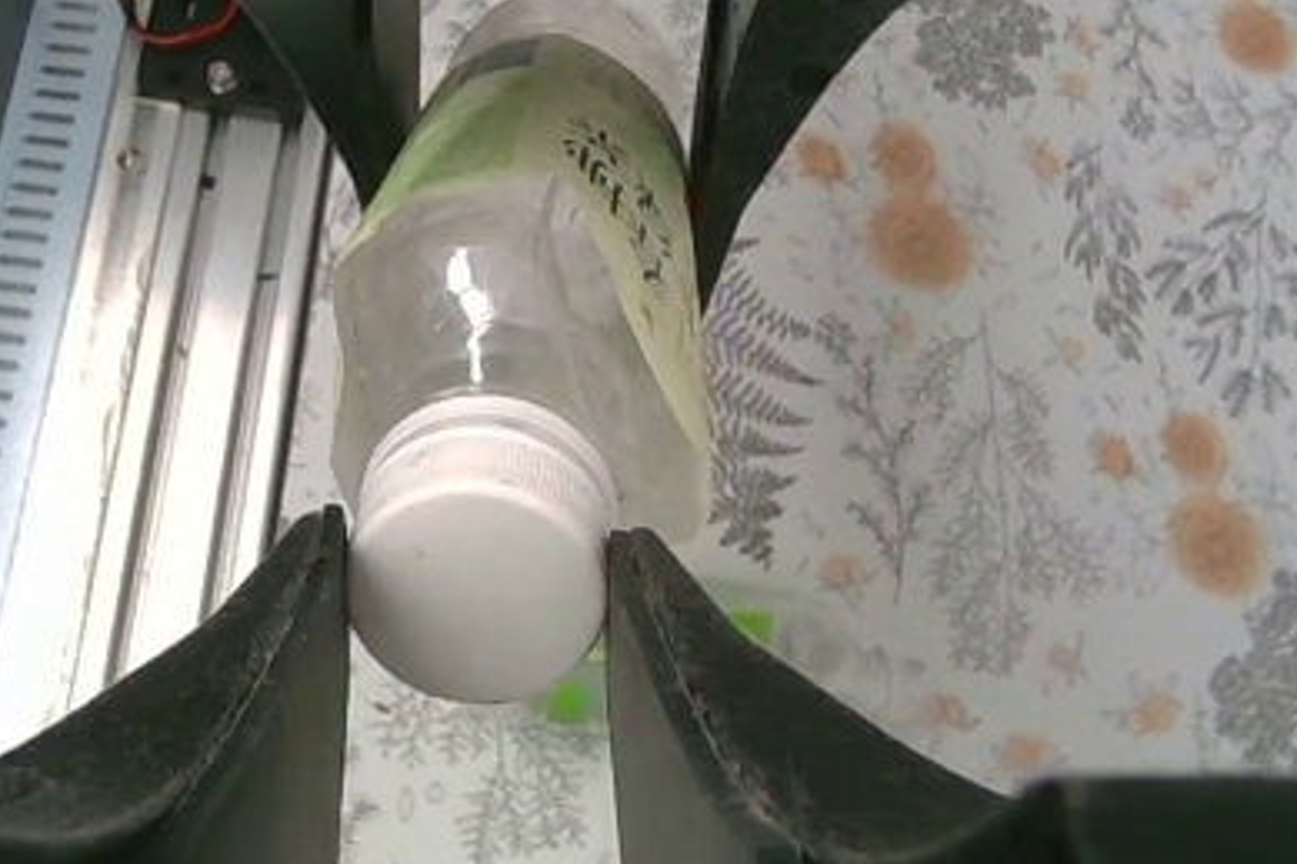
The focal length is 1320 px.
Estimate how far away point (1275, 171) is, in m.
0.60
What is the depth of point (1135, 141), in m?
0.60
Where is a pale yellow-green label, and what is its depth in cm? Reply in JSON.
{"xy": [548, 108], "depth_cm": 20.5}
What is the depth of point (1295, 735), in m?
0.51
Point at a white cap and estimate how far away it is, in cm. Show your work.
Position in the image: (488, 505)
Endpoints: (466, 697), (497, 399)
Apparent span = √((497 - 466)² + (697 - 399)²) = 300 px
Physical span ≈ 3.3 cm
Depth = focal length × physical span / apparent span = 1320 × 3.3 / 300 = 14.5 cm
